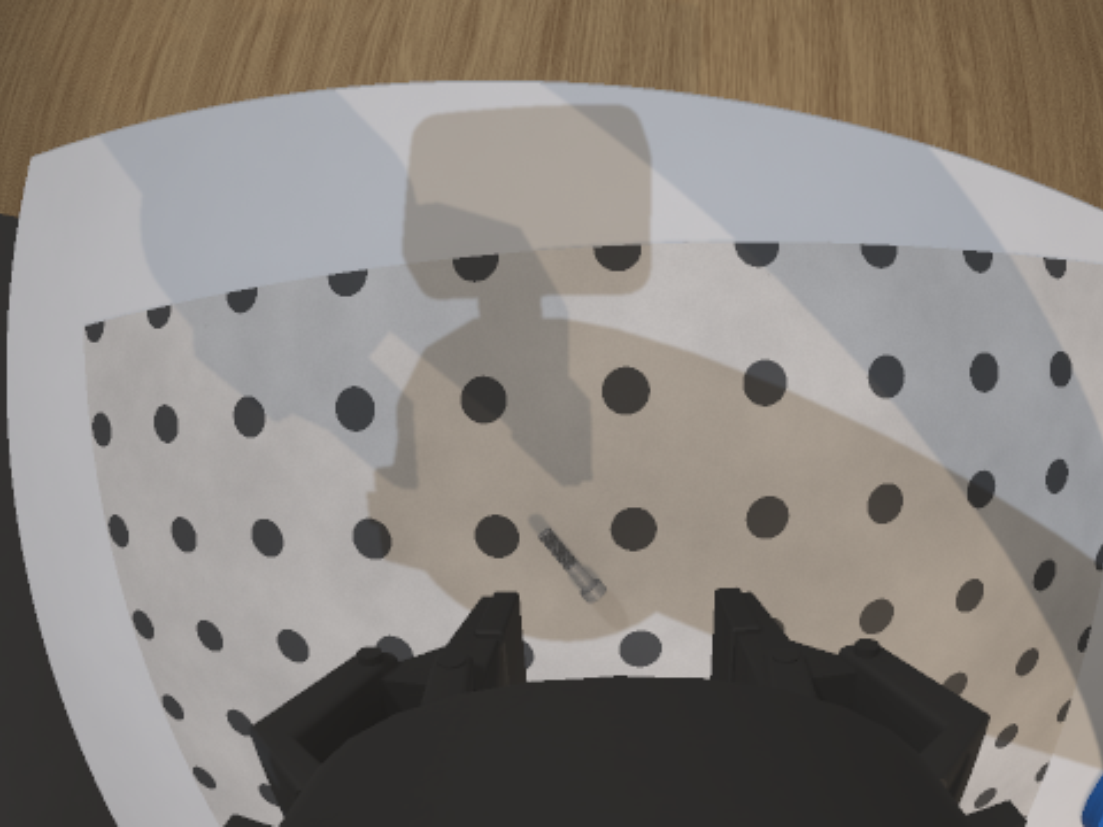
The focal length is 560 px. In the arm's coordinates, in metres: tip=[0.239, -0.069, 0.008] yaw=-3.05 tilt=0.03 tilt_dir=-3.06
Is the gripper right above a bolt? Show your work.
Bolt: at (573, 568)
Going straight down, the gripper lands at: (612, 560)
Offset right in the picture ≈ -0.012 m
Offset up in the picture ≈ 0.000 m
Picture right, in the arm's axes = (cos(yaw), sin(yaw)) = (cos(-3.05), sin(-3.05)) = (-0.996, -0.091)
Picture up, in the arm's axes = (-sin(yaw), cos(yaw)) = (0.091, -0.996)
Move = offset right * picture right + offset up * picture up = -0.012 * (-0.996, -0.091) + 0.000 * (0.091, -0.996) = (0.012, 0.001) m
Goal = tip + move = (0.239, -0.069) + (0.012, 0.001) = (0.251, -0.068) m
Distance to move = sqrt(0.012^2 + 0.001^2) = 0.012 m
Lined up (within 0.02 m)? 0.012 < 0.02, so yes
